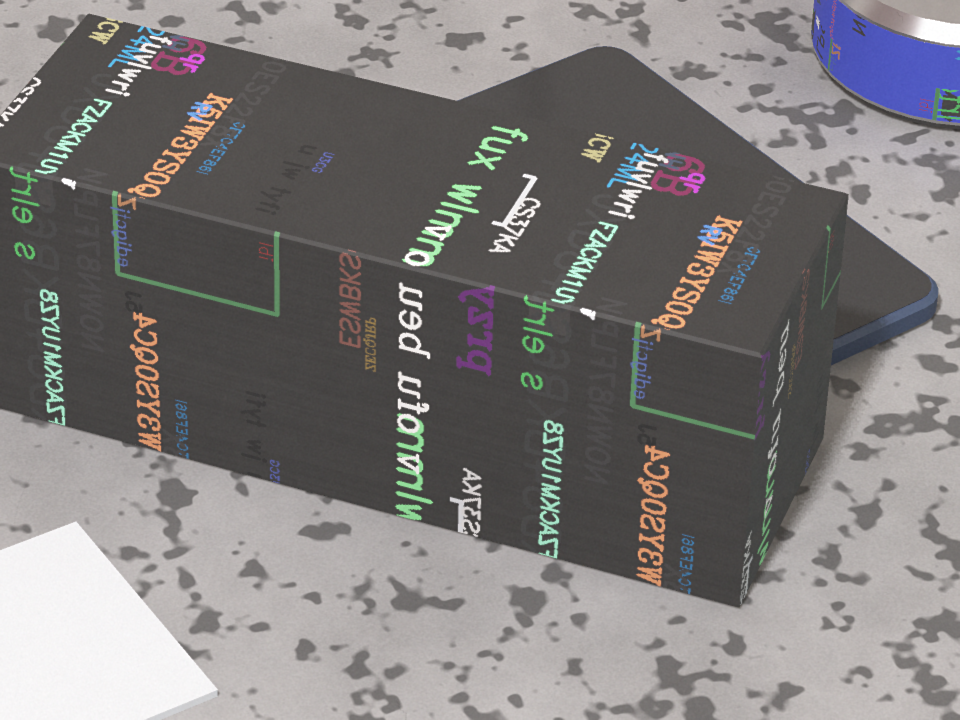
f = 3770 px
**Do you think the spot at pixel (256,23) or the box at pixel (417,303) is closer to the camera?**
The box at pixel (417,303) is closer to the camera.

**i need the depth for the spot at pixel (551,554)**
It's 920 millimeters away.

**Distance, the spot at pixel (495,198) to the box at pixel (417,303)?**
36 millimeters

**Could you estimate how far the spot at pixel (100,603) is from the camera?**
It's roughly 901 millimeters from the lens.

